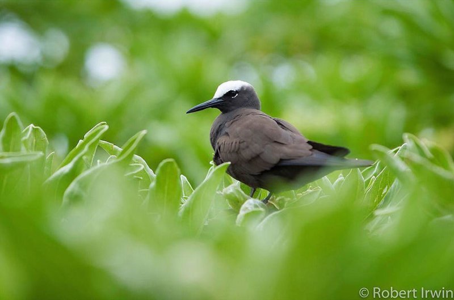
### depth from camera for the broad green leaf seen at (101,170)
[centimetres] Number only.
101.1

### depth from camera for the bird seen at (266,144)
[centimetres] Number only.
132.7

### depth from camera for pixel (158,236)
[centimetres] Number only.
91.8

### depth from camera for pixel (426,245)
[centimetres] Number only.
90.0

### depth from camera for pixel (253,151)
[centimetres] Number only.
133.4

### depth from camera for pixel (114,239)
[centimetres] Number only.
89.7

